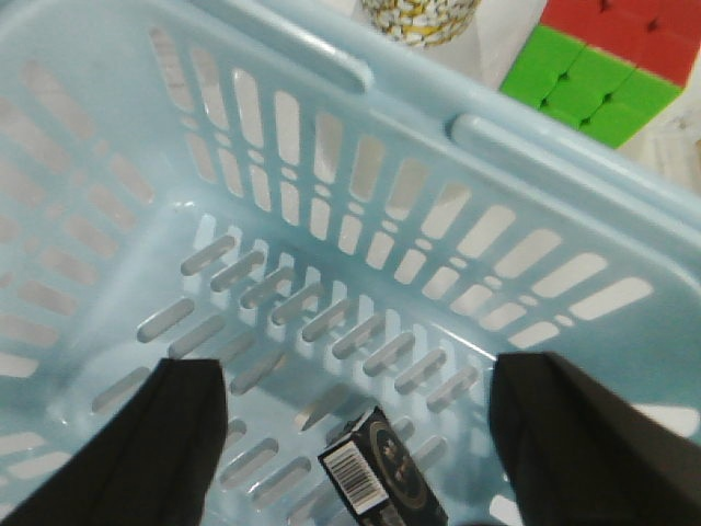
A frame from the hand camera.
Prompt: camera to pixel (509,161) distance pls
Response: 7.3 in

Prompt: depth from camera for pixel (606,343)
Response: 9.6 in

Prompt: Camera-to-pixel (604,462) range?
Response: 3.2 in

Prompt: I'm trying to figure out if pixel (556,391) or pixel (41,359) is closer to the camera. Which?
Response: pixel (556,391)

Prompt: Estimate how far pixel (84,389) lies from pixel (606,343) in the physical scene.
Response: 11.1 in

